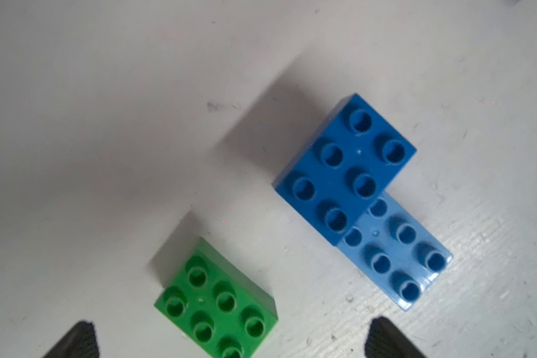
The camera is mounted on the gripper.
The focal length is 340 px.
Should the arm shift up or down, in the image from its camera, to be aimed at the dark blue brick at [345, 166]?
Up
How far are the pincers' tips from the green brick at [216, 306]? No need to be exact.
0.06 m
Can you tell me the distance from the gripper's fingers to the light blue brick at [399, 255]? No need to be exact.
0.09 m
In the direction the gripper is pointing, how far off is the dark blue brick at [345, 166]? No need to be exact.
0.05 m
